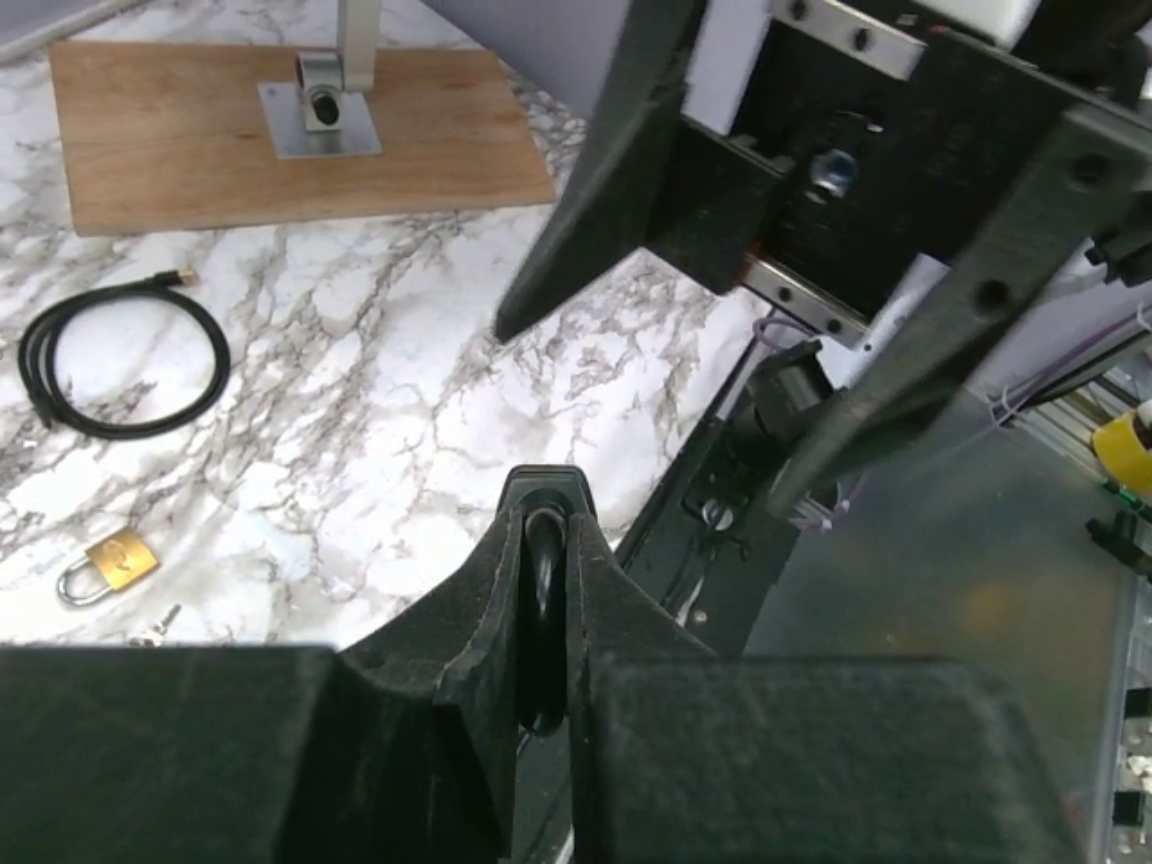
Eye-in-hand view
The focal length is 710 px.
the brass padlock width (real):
3cm.
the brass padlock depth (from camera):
48cm.
